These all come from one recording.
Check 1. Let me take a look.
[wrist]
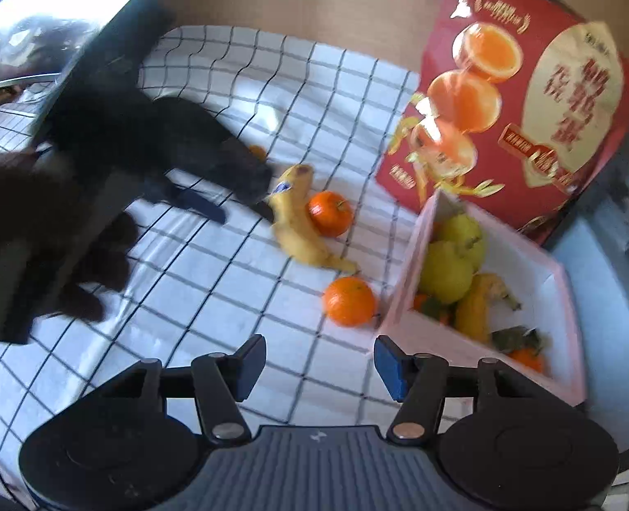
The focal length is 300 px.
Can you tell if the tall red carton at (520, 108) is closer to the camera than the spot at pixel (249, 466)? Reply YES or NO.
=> NO
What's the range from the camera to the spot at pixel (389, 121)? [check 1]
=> 413 mm
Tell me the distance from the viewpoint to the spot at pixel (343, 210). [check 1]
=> 300 mm
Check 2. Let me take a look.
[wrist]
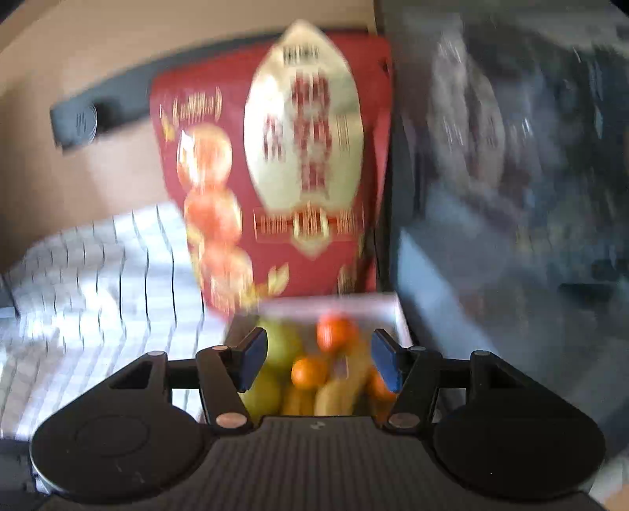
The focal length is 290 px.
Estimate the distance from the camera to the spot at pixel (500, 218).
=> 248 mm
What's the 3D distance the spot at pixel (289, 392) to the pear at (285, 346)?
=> 51 mm
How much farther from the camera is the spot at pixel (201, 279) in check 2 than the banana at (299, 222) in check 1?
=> 117 mm
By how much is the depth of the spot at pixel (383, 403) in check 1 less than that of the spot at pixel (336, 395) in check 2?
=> 43 mm
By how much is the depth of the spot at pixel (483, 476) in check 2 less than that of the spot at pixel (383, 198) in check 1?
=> 364 mm
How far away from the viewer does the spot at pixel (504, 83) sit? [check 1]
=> 244 mm
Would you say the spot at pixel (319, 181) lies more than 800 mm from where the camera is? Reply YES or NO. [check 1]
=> NO
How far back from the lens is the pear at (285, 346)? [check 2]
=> 298 mm
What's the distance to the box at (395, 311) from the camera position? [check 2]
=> 329 mm
